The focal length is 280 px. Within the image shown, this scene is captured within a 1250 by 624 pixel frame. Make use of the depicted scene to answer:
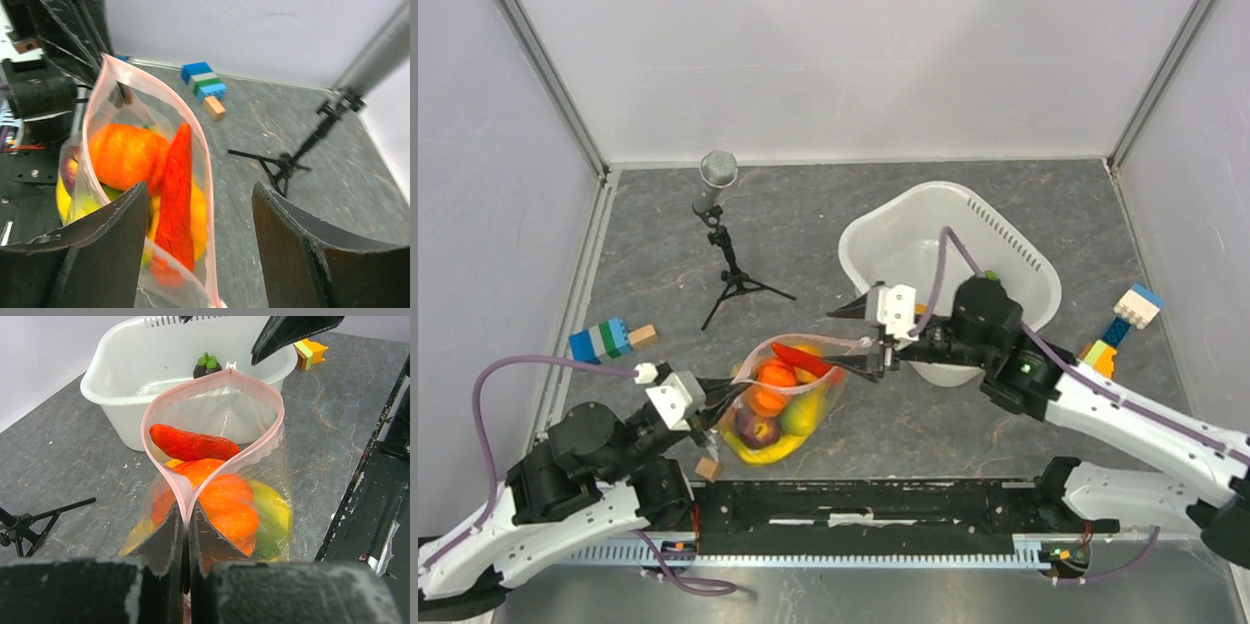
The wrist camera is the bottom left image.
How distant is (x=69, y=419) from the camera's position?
24.54 inches

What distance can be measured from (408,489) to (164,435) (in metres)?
0.409

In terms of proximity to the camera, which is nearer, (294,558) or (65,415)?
(294,558)

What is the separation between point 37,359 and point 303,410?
637 millimetres

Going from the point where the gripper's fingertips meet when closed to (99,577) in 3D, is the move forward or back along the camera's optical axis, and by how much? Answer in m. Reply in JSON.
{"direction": "back", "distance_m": 0.117}

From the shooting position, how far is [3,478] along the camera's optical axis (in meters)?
0.529

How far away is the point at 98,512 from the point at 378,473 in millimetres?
455

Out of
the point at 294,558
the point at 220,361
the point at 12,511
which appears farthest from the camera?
the point at 220,361

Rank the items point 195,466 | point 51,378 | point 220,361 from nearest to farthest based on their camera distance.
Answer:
point 195,466
point 220,361
point 51,378

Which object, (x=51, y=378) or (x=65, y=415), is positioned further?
(x=51, y=378)

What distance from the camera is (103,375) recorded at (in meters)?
0.505

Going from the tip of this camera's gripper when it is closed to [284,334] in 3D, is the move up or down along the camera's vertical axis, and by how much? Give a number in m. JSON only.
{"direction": "up", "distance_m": 0.103}

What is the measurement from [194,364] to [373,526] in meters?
0.470

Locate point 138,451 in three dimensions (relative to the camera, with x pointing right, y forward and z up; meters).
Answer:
(-0.131, 0.533, 0.036)

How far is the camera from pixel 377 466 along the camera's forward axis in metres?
0.455

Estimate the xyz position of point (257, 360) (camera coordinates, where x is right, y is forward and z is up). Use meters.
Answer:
(0.032, 0.173, 0.068)

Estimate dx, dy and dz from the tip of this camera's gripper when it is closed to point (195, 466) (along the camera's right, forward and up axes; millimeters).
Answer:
(3, 33, 21)

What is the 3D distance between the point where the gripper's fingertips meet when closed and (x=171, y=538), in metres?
0.058

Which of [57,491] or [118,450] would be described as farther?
[118,450]

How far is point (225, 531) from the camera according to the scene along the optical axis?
164 millimetres

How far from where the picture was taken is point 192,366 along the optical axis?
2.070 feet

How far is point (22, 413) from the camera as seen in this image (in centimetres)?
65.8

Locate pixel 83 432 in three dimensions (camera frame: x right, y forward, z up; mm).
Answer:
(-264, 587, 81)

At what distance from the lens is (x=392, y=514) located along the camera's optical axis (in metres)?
0.400

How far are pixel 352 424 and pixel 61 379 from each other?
0.703m

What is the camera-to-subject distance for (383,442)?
480 mm

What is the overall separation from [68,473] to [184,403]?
40.5 centimetres
